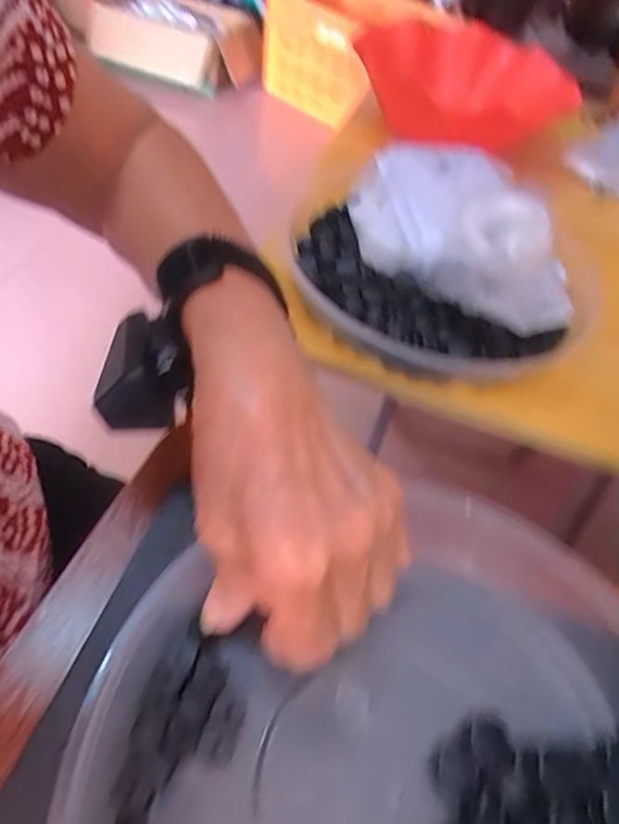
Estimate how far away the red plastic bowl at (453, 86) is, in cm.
59.2
